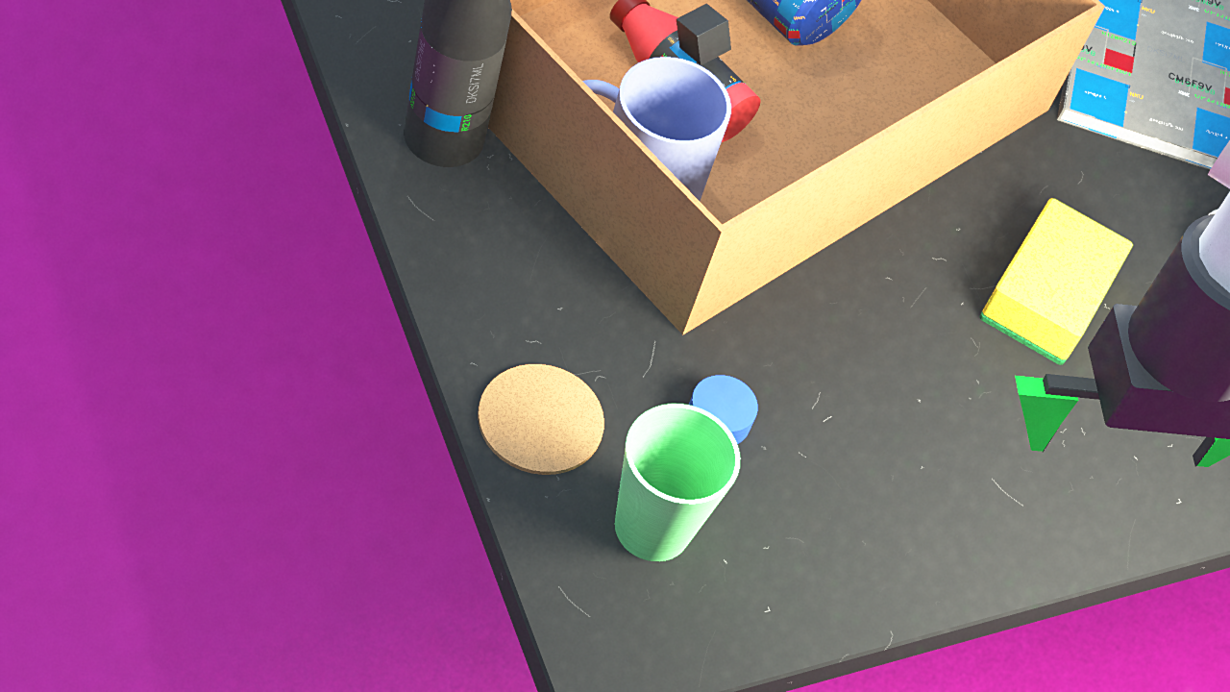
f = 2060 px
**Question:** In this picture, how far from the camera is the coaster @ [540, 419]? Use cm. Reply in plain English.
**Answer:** The depth of the coaster @ [540, 419] is 138 centimeters.

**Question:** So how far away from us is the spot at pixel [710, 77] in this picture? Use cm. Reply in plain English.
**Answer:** Relative to the camera, the spot at pixel [710, 77] sits at a depth of 146 centimeters.

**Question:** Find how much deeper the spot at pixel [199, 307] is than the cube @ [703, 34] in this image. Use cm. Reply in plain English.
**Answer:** The front-to-back separation from the cube @ [703, 34] back to the spot at pixel [199, 307] is 65 centimeters.

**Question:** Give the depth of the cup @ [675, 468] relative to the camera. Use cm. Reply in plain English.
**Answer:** The camera is separated from the cup @ [675, 468] by 135 centimeters.

